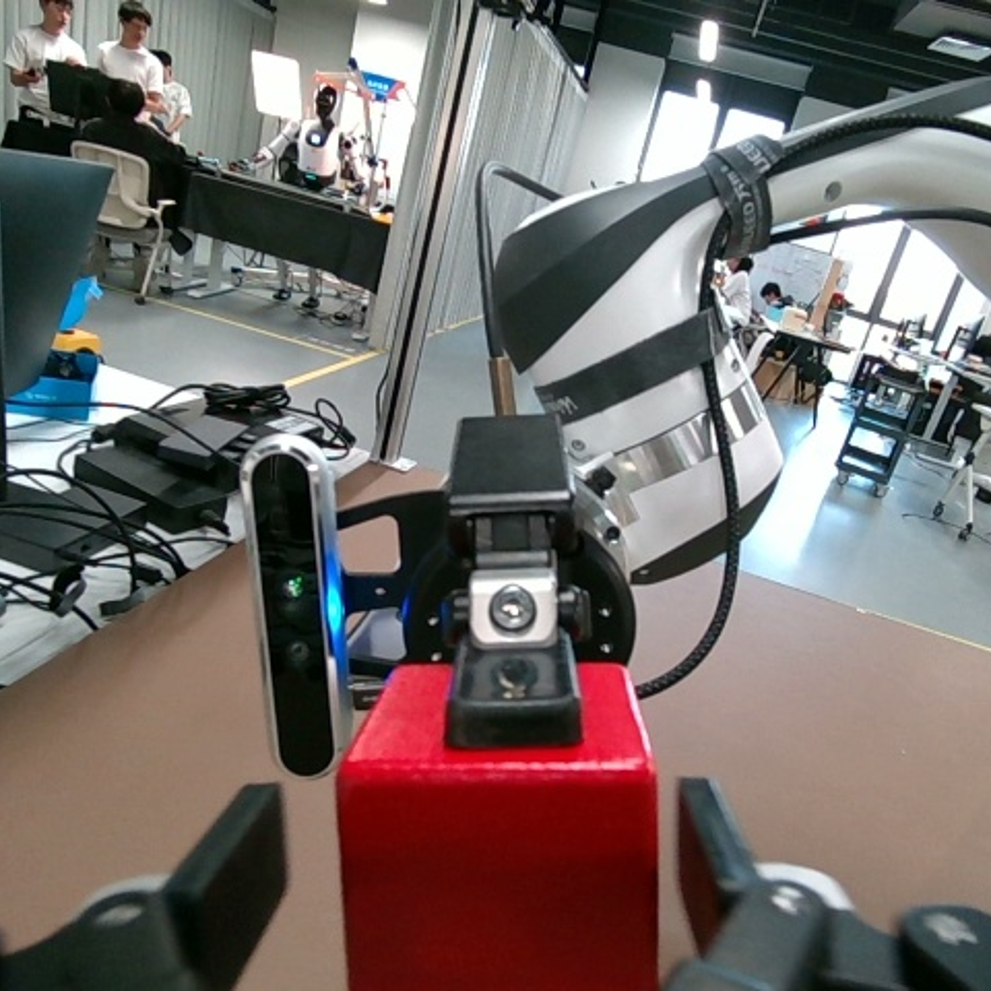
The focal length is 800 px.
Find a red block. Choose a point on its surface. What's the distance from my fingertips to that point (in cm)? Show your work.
Where the fingertips would meet: pixel (482, 807), depth ≈ 16.4 cm
Red block: pixel (500, 868), depth ≈ 14.4 cm
Forward = object depth - fingertip depth = 14.4 - 16.4 = -2.0 cm
Right of the fingertips ≈ 0.4 cm
Down from the fingertips ≈ 0.3 cm
Straight-line distance = √(forward² + right² + down²) = √((-2.0)² + 0.4² + 0.3²) = 2.1 cm
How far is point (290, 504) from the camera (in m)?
0.258
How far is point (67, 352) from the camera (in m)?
1.273
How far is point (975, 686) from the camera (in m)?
1.142
